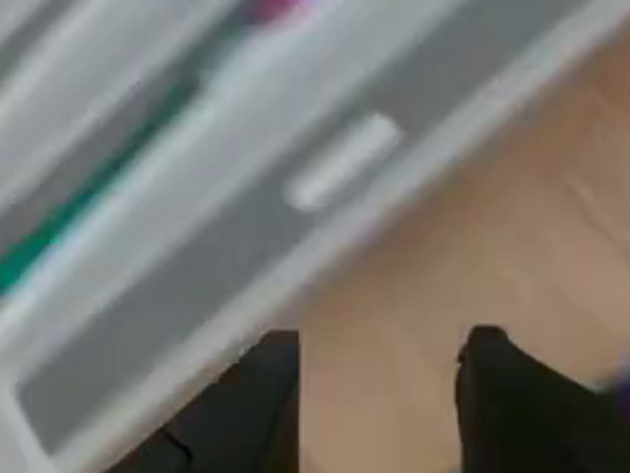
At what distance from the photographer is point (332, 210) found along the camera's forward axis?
0.879ft

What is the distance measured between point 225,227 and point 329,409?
71 mm

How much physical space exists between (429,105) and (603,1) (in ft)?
0.205

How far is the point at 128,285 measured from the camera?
28.6 centimetres

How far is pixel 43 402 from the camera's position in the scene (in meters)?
0.289

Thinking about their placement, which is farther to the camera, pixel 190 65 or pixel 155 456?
pixel 190 65

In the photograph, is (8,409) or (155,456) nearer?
(155,456)

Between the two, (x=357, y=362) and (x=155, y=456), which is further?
(x=357, y=362)

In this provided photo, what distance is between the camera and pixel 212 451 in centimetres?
7.0

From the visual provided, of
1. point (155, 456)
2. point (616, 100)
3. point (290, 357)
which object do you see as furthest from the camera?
point (616, 100)

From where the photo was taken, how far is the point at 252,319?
268 mm

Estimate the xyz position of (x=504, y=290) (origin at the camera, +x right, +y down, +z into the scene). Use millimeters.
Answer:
(58, 16, 249)

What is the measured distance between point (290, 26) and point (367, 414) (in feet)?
0.401

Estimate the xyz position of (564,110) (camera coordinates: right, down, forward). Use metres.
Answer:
(0.078, -0.040, 0.253)

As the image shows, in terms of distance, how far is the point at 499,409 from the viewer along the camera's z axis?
86mm

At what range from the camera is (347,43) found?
10.01 inches

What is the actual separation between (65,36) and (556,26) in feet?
0.536

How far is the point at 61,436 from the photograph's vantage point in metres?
0.284

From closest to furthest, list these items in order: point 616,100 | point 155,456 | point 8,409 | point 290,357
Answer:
point 155,456
point 290,357
point 616,100
point 8,409

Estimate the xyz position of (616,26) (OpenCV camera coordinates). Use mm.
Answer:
(94, -66, 251)

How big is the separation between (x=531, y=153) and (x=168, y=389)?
5.63 inches

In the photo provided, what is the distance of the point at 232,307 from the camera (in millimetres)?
272

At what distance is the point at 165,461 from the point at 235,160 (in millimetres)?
207
